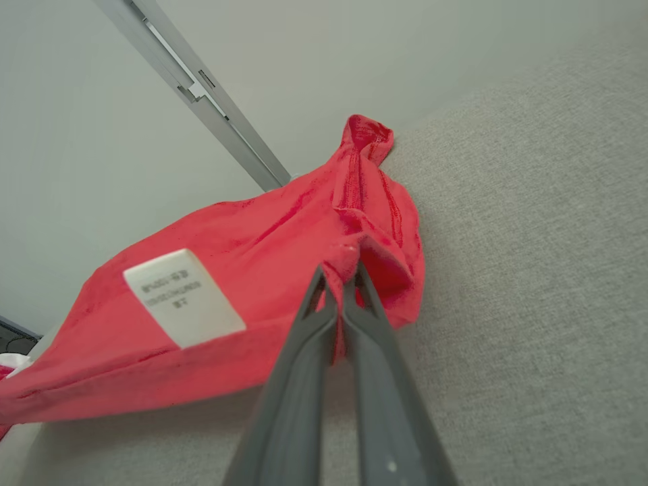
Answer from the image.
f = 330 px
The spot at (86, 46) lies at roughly 55.6 centimetres from the camera.
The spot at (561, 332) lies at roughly 13.7 centimetres from the camera.
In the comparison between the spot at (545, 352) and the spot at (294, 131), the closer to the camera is the spot at (545, 352).
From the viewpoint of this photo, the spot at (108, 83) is 59.6 centimetres away.
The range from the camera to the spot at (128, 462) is 22.4 centimetres.
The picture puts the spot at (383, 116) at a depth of 63.0 centimetres.
